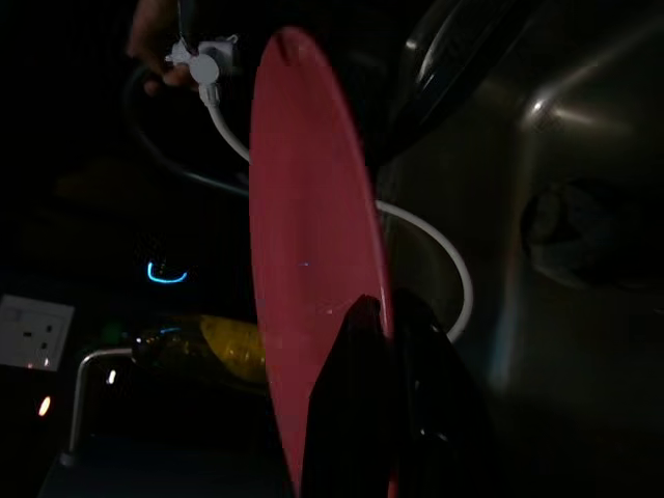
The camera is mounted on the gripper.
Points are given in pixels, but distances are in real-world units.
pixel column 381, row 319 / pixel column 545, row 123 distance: 56.3 cm
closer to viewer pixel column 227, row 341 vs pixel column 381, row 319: pixel column 381, row 319
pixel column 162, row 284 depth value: 55.2 cm
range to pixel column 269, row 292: 24.3 cm
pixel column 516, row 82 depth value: 54.3 cm
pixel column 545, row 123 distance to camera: 54.9 cm
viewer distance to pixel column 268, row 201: 22.9 cm
